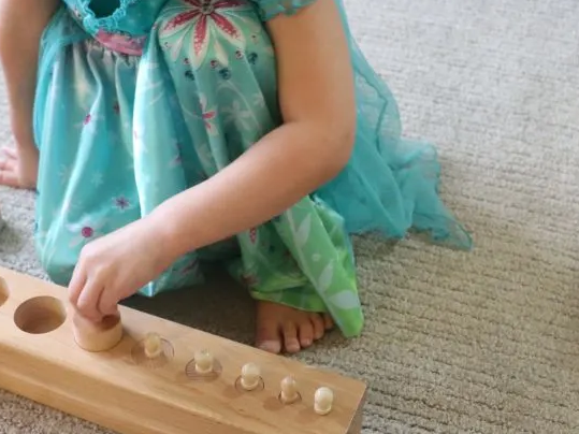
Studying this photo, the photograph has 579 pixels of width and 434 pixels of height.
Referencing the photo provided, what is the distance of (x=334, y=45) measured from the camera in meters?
0.75

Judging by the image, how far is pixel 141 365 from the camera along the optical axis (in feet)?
2.39

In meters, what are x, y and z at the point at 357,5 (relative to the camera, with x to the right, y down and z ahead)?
(0.10, -0.32, 1.35)

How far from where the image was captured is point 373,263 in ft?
3.08

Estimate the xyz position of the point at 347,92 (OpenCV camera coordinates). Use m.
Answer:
(0.05, -0.10, 0.76)

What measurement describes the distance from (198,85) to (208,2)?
70 mm

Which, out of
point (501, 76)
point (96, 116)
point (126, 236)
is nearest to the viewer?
point (126, 236)

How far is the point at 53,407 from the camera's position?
0.77 metres

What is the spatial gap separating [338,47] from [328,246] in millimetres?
192

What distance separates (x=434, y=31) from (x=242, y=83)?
24.0 inches

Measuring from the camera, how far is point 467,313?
0.89m

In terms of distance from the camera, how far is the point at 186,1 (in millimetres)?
759

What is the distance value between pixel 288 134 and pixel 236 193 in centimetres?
7

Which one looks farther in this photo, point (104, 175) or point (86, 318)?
point (104, 175)

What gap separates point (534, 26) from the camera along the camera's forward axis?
51.6 inches

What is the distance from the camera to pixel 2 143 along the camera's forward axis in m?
1.07

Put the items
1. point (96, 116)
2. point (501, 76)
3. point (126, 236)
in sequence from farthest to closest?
point (501, 76), point (96, 116), point (126, 236)

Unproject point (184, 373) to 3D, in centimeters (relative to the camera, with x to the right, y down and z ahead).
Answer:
(-9, 13, 72)

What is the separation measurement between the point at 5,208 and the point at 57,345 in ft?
0.96

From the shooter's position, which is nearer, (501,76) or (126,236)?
(126,236)

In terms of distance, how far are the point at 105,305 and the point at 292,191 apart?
0.18 m

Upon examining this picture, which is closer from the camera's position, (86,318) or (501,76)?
(86,318)

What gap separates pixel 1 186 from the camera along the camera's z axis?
1.00 m
